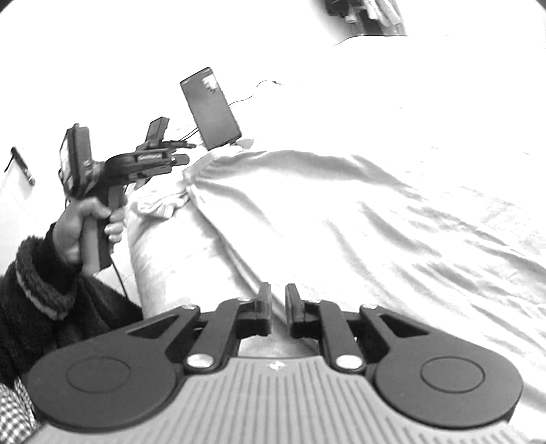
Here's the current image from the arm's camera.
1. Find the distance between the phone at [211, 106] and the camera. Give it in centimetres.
43.0 cm
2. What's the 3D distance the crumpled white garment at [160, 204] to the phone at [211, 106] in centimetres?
20.7 cm
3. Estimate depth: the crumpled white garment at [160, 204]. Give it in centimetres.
39.7 cm
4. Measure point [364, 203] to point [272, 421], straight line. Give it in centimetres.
21.6 cm
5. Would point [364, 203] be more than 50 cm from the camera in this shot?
no
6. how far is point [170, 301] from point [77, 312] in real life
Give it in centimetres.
18.2 cm
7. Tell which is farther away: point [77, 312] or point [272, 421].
point [77, 312]
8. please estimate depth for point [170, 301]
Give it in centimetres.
24.0 cm
